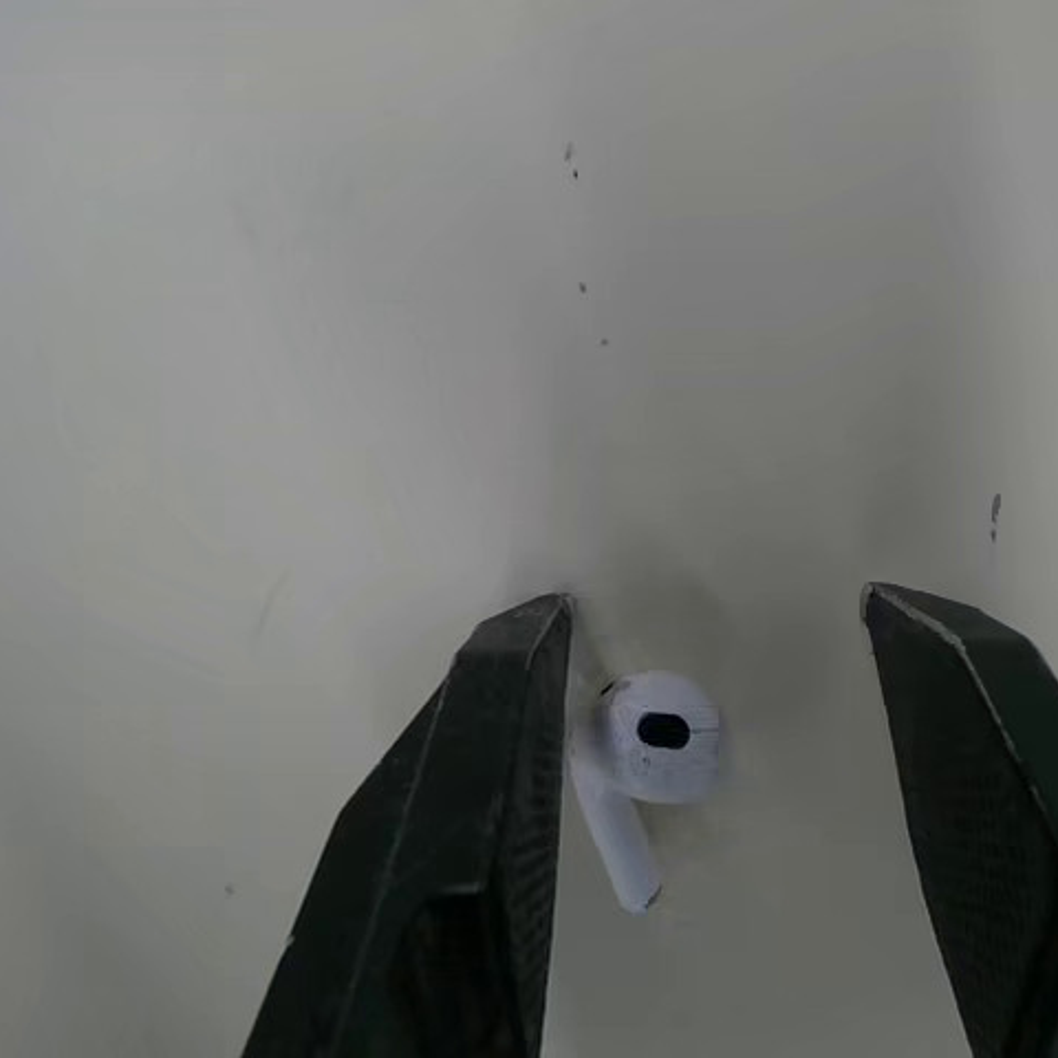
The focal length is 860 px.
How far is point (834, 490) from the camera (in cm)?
10.4
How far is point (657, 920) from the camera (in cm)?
10.8
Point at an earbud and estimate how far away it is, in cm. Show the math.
Position in the image: (644, 743)
Edge pixels: (598, 844), (683, 678)
Apparent size = √((683 - 598)² + (844 - 678)²) = 186 px
Physical size ≈ 2.3 cm
Distance from the camera = focal length · physical size / apparent size = 860 · 2.3 / 186 = 10.6 cm
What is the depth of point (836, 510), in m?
0.104
